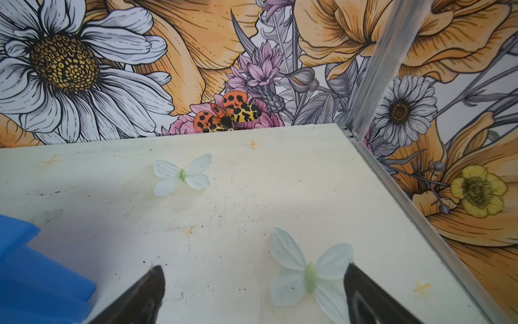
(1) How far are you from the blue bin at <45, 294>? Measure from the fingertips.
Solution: 18.5 cm.
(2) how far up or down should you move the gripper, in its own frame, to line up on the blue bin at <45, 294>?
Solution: Down by 6.5 cm.
